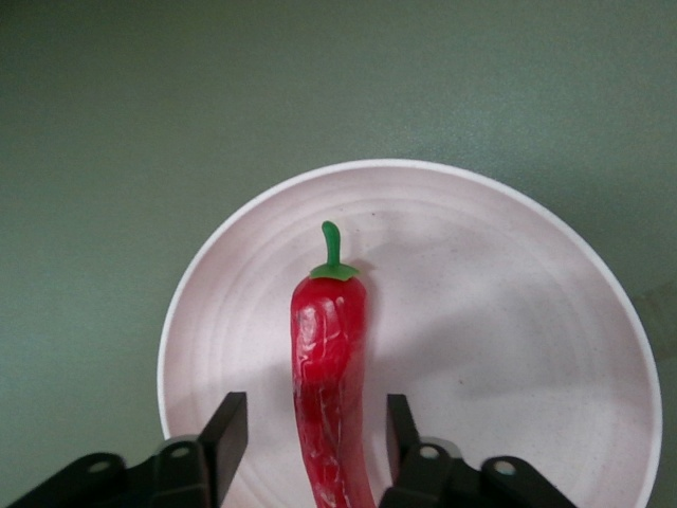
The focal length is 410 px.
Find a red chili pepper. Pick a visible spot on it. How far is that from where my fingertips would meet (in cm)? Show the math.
Where the fingertips would meet: pixel (316, 413), depth ≈ 16.4 cm
Red chili pepper: pixel (329, 360), depth ≈ 15.0 cm
Forward = object depth - fingertip depth = 15.0 - 16.4 = -1.4 cm
Right of the fingertips ≈ 0.6 cm
Down from the fingertips ≈ -2.5 cm
Distance = √(forward² + right² + down²) = √((-1.4)² + 0.6² + (-2.5)²) = 2.9 cm
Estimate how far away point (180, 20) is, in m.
0.191
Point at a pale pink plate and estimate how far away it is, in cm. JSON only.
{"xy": [508, 318], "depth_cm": 16.6}
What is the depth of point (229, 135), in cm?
19.1
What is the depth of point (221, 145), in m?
0.192
